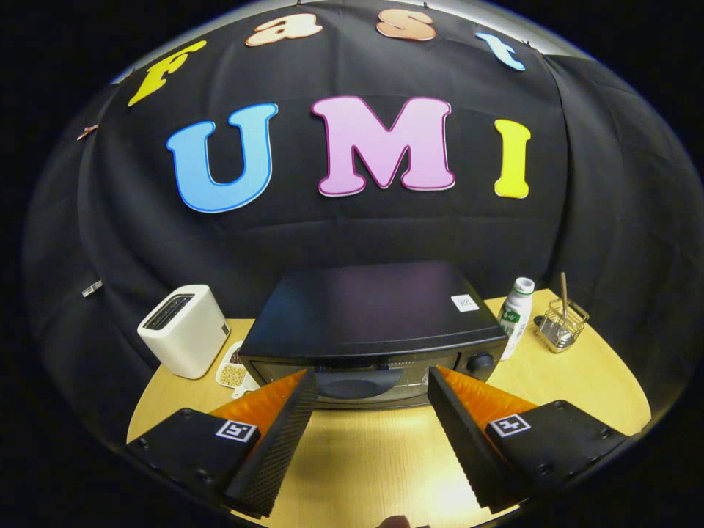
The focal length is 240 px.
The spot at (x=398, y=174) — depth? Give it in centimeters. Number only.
59.7
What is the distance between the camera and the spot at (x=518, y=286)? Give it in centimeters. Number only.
31.1
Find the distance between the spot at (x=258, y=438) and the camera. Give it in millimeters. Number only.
64
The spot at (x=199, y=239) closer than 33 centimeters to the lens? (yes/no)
No
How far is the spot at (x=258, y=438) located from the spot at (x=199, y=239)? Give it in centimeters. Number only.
72.6
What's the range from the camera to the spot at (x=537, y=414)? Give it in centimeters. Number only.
5.3
